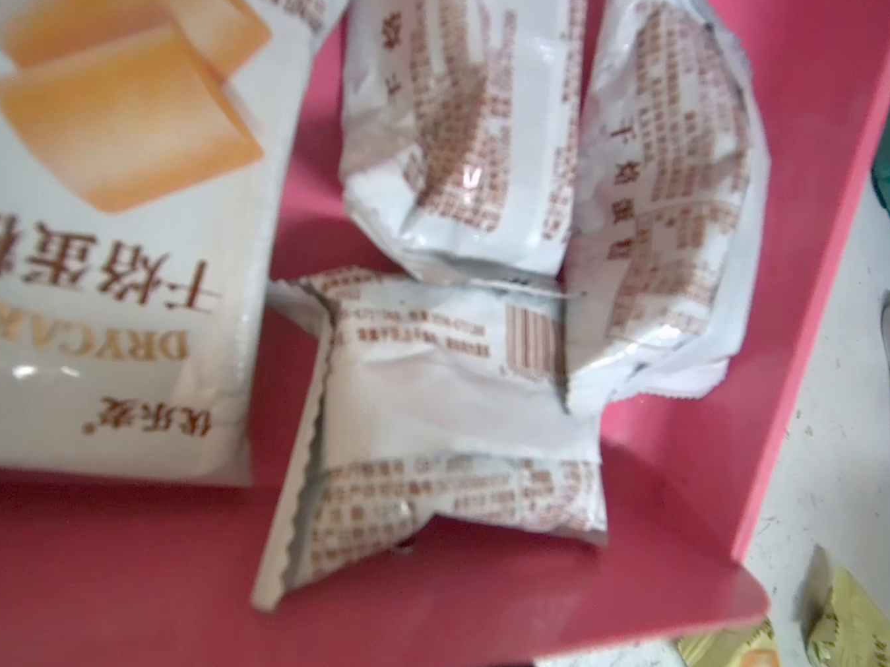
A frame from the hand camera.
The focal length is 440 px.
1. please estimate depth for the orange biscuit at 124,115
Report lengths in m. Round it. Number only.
0.06
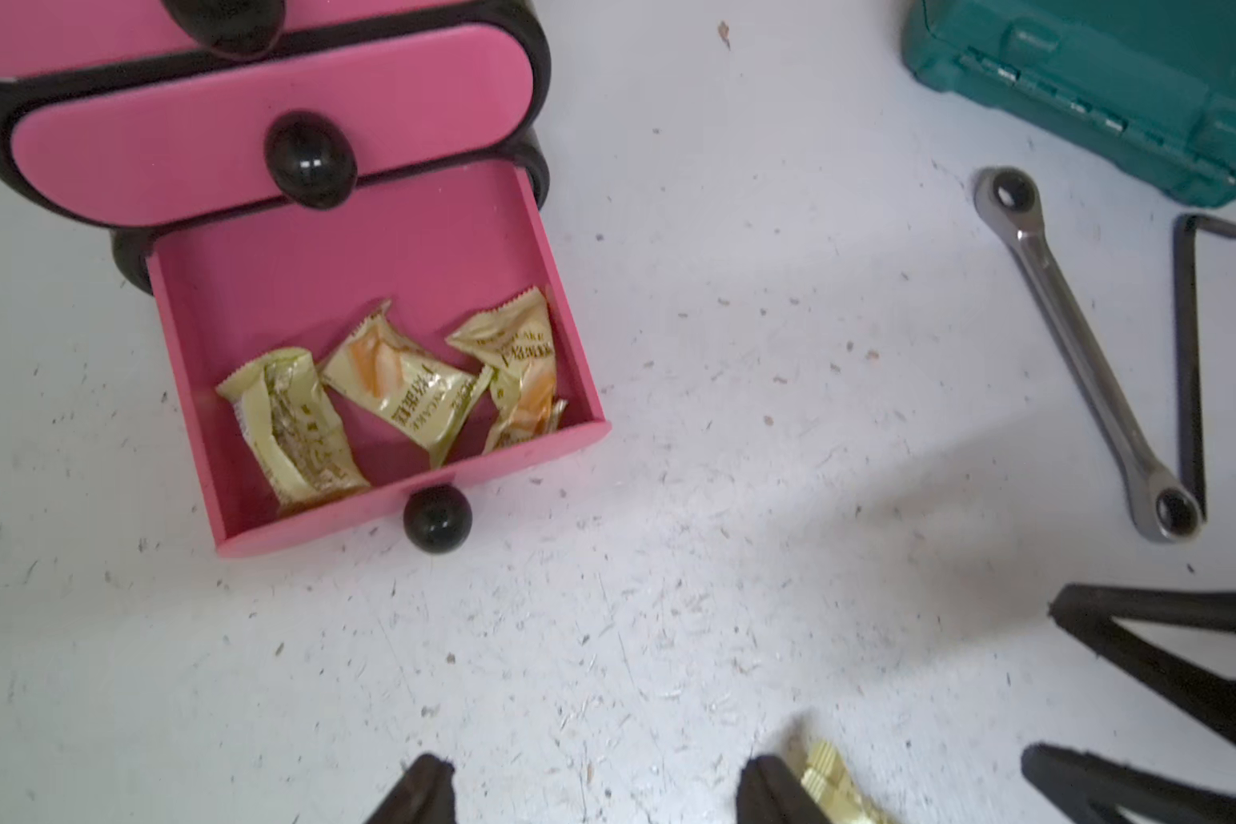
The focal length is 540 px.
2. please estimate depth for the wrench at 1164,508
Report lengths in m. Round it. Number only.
0.30
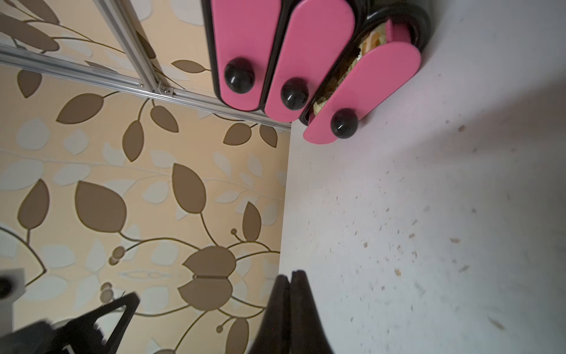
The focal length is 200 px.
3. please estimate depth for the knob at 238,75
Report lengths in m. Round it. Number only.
0.17
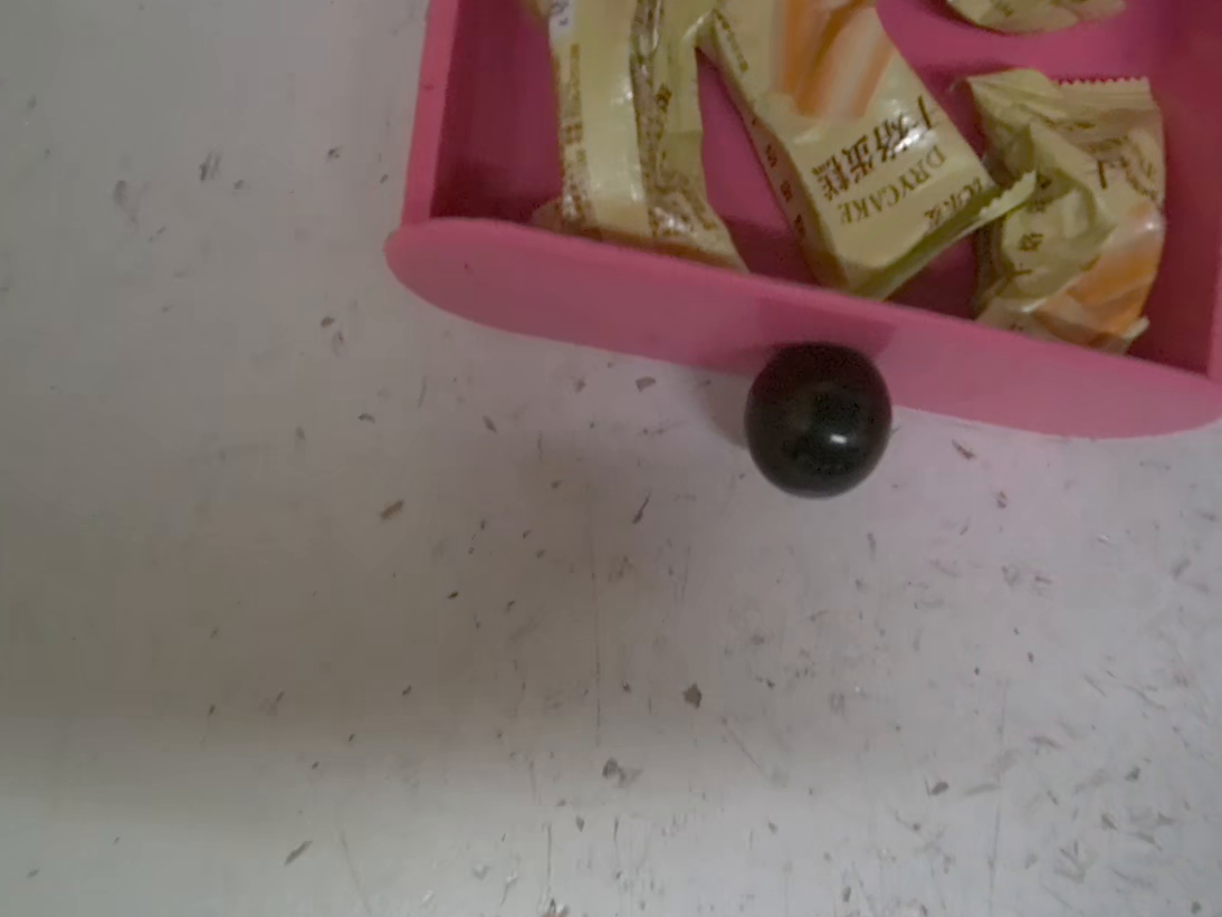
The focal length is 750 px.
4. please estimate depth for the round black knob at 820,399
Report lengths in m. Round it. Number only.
0.15
